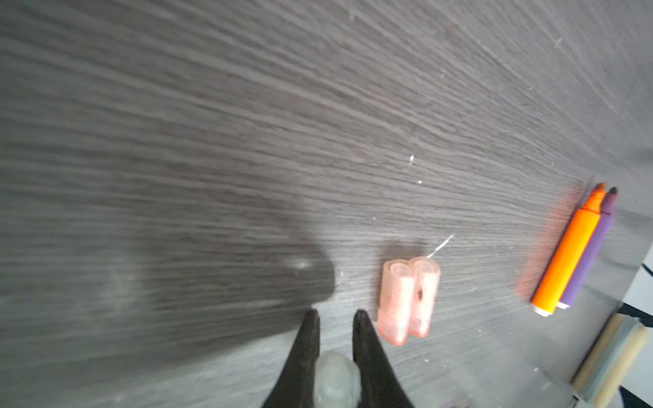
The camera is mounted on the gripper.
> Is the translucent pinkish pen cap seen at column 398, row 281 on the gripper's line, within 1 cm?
nope
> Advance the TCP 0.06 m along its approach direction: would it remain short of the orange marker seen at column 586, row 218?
yep
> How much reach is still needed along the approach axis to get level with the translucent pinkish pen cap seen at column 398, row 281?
0.5 in
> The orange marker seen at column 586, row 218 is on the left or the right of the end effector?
right
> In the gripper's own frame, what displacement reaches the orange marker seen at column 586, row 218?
8.8 in right / 0.8 in down / 4.2 in forward
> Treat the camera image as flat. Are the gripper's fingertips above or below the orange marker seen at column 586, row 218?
below
